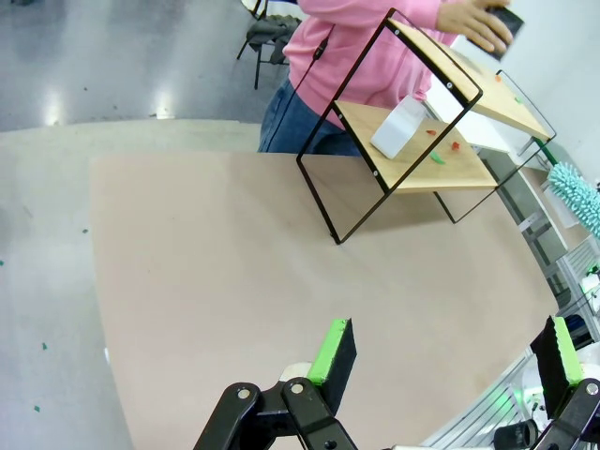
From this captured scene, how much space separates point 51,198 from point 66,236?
21.2cm

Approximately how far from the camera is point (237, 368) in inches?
18.01

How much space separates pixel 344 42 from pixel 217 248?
1.688 feet

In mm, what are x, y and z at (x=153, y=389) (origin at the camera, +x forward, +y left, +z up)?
(360, 188, -180)

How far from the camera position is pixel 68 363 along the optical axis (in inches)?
36.58

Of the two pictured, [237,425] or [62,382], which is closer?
[237,425]

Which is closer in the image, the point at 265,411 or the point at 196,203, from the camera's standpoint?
the point at 265,411

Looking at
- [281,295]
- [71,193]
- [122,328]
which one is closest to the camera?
[122,328]

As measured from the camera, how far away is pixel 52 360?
2.940 feet

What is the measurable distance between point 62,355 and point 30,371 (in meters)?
0.146

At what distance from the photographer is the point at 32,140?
1.212 meters

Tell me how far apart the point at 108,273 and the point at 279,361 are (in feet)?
0.927

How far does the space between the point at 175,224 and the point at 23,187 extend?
118.8 centimetres

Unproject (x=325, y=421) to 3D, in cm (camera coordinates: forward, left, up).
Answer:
(8.1, -0.5, -4.7)

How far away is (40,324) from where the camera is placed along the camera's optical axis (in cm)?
92.9

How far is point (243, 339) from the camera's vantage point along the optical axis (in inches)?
19.33

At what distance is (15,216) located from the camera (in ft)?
3.383

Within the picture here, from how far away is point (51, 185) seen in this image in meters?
1.192

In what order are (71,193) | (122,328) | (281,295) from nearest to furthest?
(122,328), (281,295), (71,193)

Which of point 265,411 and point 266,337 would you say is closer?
point 265,411

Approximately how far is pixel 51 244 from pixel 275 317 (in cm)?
112.4

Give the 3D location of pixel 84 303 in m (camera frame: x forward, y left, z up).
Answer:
(1.068, 0.832, -0.227)

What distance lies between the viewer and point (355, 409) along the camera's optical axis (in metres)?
0.500
